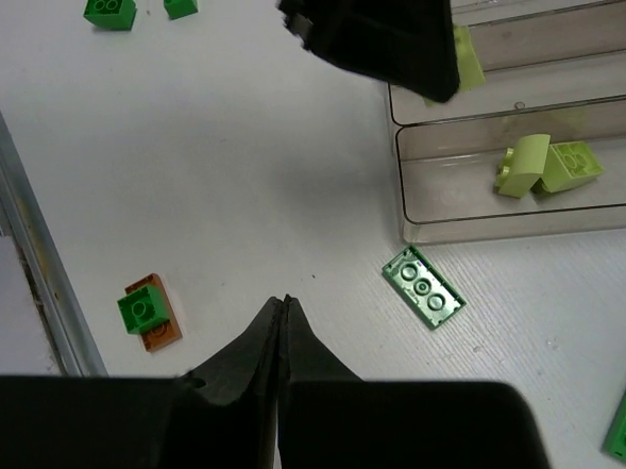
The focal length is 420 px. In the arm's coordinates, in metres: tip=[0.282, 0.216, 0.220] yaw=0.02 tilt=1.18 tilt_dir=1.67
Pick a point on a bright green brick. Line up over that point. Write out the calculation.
Bright green brick: at (573, 165)
Spot straight below the gripper: (337, 350)
Gap right in the image ≈ 0.187 m
Gap up in the image ≈ 0.136 m
Image right, in the arm's axes = (cos(yaw), sin(yaw)) = (cos(0.02), sin(0.02)) = (1.000, 0.020)
Image up, in the arm's axes = (-sin(yaw), cos(yaw)) = (-0.020, 1.000)
Move = gap right × image right + gap up × image up = 0.187 × (1.000, 0.020) + 0.136 × (-0.020, 1.000) = (0.184, 0.140) m
Target = tip + move = (0.282, 0.216) + (0.184, 0.140) = (0.466, 0.356) m
Length of the move = √(0.184² + 0.140²) = 0.231 m
Already lined up (within 0.02 m)? 0.231 ≥ 0.02, so no
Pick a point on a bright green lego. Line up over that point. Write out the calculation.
Bright green lego: at (521, 167)
Spot straight below the gripper: (337, 350)
Gap right in the image ≈ 0.144 m
Gap up in the image ≈ 0.129 m
Image right, in the arm's axes = (cos(yaw), sin(yaw)) = (cos(0.02), sin(0.02)) = (1.000, 0.020)
Image up, in the arm's axes = (-sin(yaw), cos(yaw)) = (-0.020, 1.000)
Move = gap right × image right + gap up × image up = 0.144 × (1.000, 0.020) + 0.129 × (-0.020, 1.000) = (0.141, 0.132) m
Target = tip + move = (0.282, 0.216) + (0.141, 0.132) = (0.423, 0.348) m
Length of the move = √(0.141² + 0.132²) = 0.193 m
Already lined up (within 0.02 m)? 0.193 ≥ 0.02, so no
